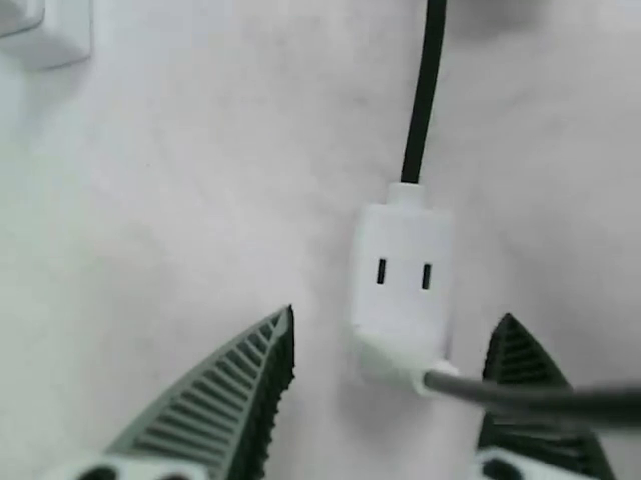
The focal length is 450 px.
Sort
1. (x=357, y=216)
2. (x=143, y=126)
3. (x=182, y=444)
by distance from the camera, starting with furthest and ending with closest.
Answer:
1. (x=143, y=126)
2. (x=357, y=216)
3. (x=182, y=444)

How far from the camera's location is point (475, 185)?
0.138 meters

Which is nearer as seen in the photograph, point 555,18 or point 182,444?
point 182,444

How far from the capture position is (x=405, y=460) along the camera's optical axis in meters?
0.137

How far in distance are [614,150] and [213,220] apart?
0.417ft

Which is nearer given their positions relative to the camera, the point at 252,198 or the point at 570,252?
the point at 570,252

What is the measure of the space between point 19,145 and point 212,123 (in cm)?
9.1

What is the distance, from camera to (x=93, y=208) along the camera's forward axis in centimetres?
17.7

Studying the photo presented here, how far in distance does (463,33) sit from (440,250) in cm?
7.1

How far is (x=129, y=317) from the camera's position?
168mm

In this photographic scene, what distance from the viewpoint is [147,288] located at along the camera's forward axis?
167 mm

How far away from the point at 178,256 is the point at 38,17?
0.330 feet

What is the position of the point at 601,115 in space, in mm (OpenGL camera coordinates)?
(80, 36, -130)

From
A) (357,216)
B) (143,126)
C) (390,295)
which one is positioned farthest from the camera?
(143,126)

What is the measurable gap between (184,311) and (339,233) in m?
0.063

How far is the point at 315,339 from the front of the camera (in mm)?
148

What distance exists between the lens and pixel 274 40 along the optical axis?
16.0cm

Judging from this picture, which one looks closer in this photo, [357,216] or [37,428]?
[357,216]

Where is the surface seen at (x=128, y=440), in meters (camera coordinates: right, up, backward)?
(-0.034, -0.035, -0.080)

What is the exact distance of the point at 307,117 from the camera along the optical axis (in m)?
0.155

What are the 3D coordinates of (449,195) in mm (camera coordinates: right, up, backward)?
(39, 14, -140)

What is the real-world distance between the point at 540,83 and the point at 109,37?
0.525 ft

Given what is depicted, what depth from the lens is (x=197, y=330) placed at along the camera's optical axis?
160 millimetres
